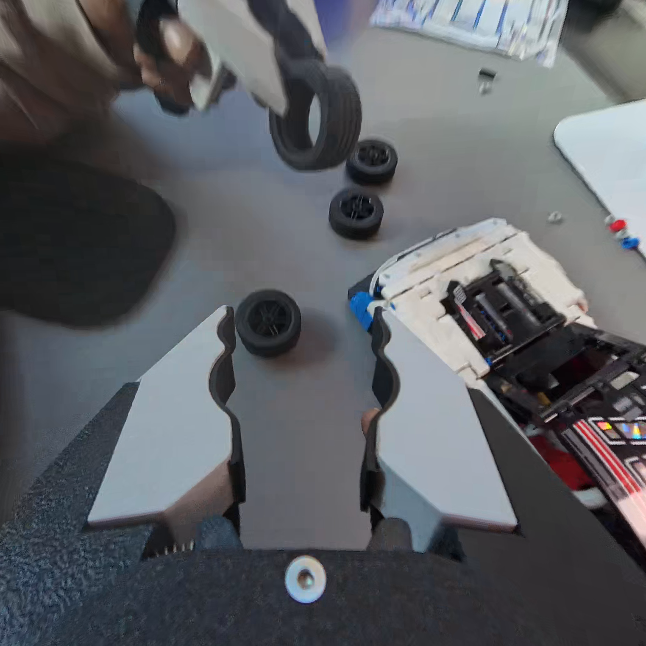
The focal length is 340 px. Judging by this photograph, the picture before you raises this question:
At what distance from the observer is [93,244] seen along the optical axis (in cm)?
24.3

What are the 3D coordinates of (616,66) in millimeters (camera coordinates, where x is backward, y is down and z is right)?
(-389, -267, 307)

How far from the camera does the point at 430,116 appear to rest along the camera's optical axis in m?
0.345

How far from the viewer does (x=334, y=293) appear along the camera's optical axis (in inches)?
10.18

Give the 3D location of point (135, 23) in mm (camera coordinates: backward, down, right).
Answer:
(-166, -141, -89)

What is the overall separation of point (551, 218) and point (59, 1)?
0.368m

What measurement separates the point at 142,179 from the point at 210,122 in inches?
3.46

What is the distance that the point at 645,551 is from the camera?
0.140m

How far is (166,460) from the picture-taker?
0.068 m

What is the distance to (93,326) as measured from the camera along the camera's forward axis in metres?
0.236

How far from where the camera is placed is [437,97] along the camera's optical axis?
1.170 ft

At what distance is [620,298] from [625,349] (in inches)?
4.55

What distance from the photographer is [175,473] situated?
6.6 cm

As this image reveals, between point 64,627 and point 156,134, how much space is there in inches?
14.49

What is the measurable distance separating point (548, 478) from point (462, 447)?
0.053 feet

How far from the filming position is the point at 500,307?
203mm

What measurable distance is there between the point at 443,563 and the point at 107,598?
0.159 feet

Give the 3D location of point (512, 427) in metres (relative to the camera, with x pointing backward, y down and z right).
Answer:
(-0.080, 0.025, 0.044)
